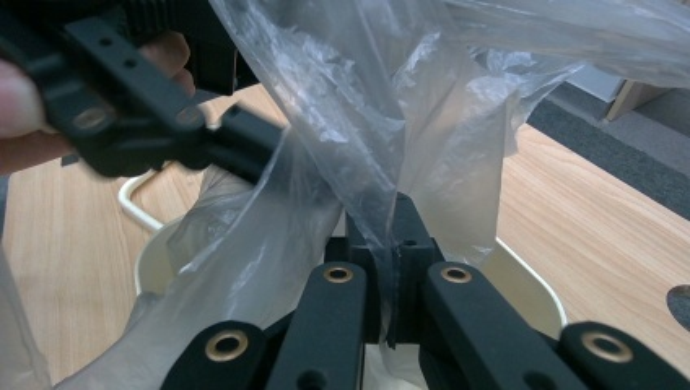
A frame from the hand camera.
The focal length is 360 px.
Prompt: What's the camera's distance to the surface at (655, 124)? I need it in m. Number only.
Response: 1.315

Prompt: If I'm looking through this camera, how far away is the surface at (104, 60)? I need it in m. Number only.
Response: 0.076

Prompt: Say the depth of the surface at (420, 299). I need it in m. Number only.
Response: 0.077

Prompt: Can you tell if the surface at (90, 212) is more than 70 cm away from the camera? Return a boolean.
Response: False

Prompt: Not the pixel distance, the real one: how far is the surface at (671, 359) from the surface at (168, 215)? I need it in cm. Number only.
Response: 45.9

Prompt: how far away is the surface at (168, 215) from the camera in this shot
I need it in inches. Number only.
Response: 15.1

